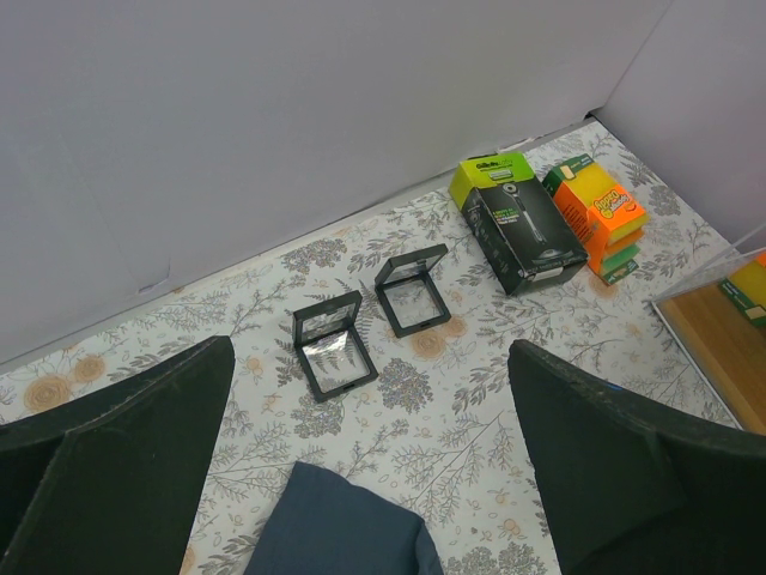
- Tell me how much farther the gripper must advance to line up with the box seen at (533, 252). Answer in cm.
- about 26.1 cm
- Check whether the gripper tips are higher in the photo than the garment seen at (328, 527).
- yes
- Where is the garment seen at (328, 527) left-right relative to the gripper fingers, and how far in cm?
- 3.6 cm left
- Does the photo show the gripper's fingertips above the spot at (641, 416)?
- yes
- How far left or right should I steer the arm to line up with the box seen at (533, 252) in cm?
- 16.5 cm right
